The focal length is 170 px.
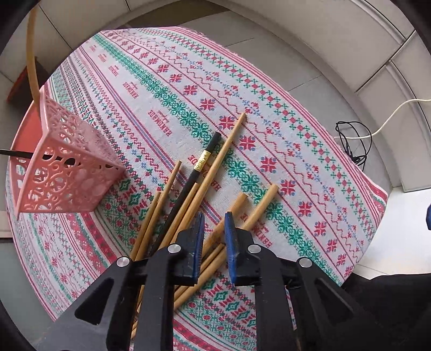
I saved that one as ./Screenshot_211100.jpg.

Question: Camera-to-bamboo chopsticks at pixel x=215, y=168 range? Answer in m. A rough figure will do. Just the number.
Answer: 0.14

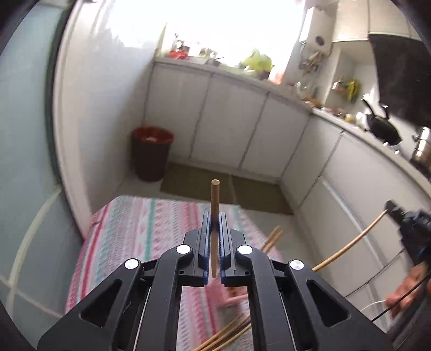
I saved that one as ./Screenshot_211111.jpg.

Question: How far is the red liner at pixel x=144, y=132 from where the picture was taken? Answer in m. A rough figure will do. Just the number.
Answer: 1.00

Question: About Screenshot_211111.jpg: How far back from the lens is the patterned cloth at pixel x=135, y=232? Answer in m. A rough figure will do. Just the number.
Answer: 0.42

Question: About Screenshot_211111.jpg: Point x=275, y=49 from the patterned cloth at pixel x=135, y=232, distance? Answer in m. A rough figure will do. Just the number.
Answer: 1.89

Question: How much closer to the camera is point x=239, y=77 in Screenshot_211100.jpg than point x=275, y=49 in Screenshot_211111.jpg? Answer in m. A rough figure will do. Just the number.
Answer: 1.08

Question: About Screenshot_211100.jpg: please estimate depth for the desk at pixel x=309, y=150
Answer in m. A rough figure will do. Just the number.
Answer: 0.15

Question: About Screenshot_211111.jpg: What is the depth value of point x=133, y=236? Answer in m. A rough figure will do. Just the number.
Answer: 0.41

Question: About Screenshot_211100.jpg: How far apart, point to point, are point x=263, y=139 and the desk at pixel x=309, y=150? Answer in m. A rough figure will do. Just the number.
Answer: 0.05

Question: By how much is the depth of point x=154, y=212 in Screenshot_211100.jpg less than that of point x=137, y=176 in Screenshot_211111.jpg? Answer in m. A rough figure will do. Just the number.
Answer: 0.89

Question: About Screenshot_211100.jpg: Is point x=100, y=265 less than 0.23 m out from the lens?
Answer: yes

